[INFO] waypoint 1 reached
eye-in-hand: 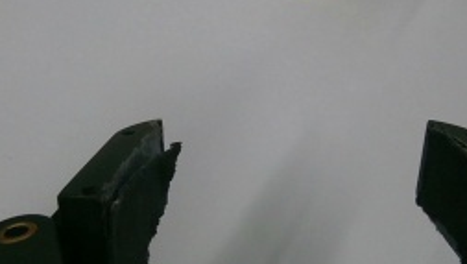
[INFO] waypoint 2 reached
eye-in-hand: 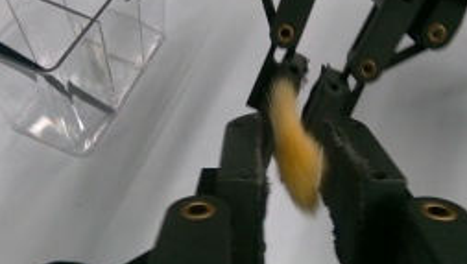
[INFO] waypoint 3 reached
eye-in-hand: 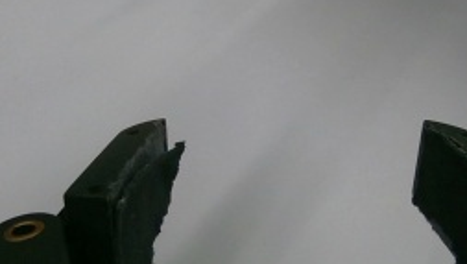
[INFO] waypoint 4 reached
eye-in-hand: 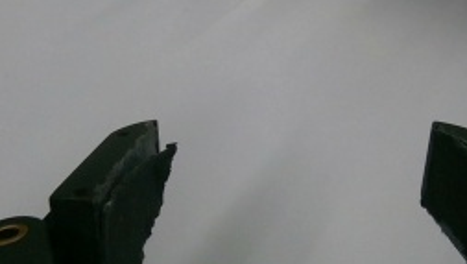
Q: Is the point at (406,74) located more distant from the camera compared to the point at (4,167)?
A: yes
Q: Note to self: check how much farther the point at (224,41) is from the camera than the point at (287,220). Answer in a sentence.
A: The distance from the camera to the point at (224,41) exceeds that to the point at (287,220) by 7.0 cm.
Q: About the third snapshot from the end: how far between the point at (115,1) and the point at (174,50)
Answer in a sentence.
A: The 3D distance between the point at (115,1) and the point at (174,50) comes to 11.0 cm.
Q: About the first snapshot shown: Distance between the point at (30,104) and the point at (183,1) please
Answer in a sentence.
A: The distance from the point at (30,104) to the point at (183,1) is 10.9 cm.
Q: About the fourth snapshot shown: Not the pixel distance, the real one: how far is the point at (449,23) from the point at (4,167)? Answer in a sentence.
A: From the point at (449,23) to the point at (4,167) it is 33.5 cm.
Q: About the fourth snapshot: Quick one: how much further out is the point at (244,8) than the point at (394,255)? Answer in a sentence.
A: The distance from the camera to the point at (244,8) minus the distance to the point at (394,255) comes out to 9.9 cm.
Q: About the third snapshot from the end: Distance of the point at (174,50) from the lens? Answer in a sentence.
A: Measured from the camera, the point at (174,50) is 33.3 cm away.
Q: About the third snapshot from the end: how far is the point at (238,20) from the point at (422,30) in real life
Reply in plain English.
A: Straight-line distance, the point at (422,30) to the point at (238,20): 25.3 cm.
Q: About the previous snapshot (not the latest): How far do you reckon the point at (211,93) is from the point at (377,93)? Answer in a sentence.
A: The direct distance between the point at (211,93) and the point at (377,93) works out to 11.5 cm.
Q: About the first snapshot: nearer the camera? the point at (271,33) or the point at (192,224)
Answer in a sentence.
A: Of the point at (192,224) and the point at (271,33), the one nearer the lens is the point at (192,224).
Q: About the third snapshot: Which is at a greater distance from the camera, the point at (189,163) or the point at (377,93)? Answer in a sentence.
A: Of the pair the point at (189,163) and the point at (377,93), the one farther out is the point at (377,93).
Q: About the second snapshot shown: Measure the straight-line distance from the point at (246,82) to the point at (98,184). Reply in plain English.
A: Straight-line distance, the point at (246,82) to the point at (98,184): 13.6 cm.
